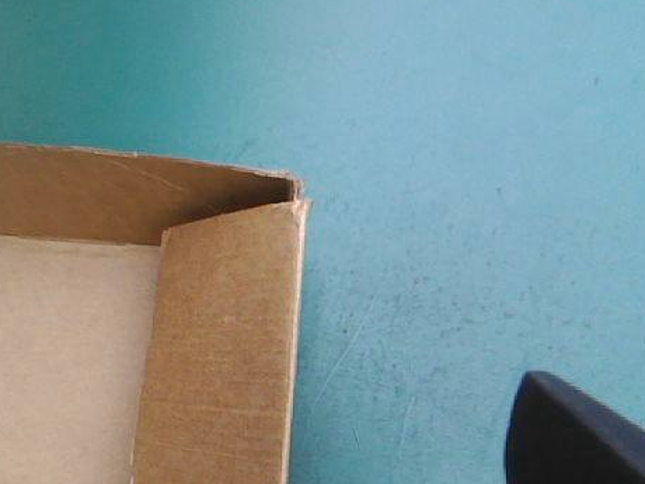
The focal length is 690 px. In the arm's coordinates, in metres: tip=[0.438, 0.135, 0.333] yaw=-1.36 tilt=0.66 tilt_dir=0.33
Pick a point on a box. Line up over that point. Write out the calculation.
Box: at (114, 292)
Going straight down, the gripper lands at: (271, 432)
Gap right in the picture ≈ -0.093 m
Gap up in the picture ≈ 0.076 m
Picture right, in the arm's axes = (cos(yaw), sin(yaw)) = (cos(-1.36), sin(-1.36)) = (0.209, -0.978)
Picture up, in the arm's axes = (-sin(yaw), cos(yaw)) = (0.978, 0.209)
Move = gap right * picture right + gap up * picture up = -0.093 * (0.209, -0.978) + 0.076 * (0.978, 0.209) = (0.055, 0.107) m
Target = tip + move = (0.438, 0.135) + (0.055, 0.107) = (0.493, 0.242) m
Distance to move = sqrt(0.055^2 + 0.107^2) = 0.120 m
Lined up before moving (within 0.02 m)? 0.120 >= 0.02, so no
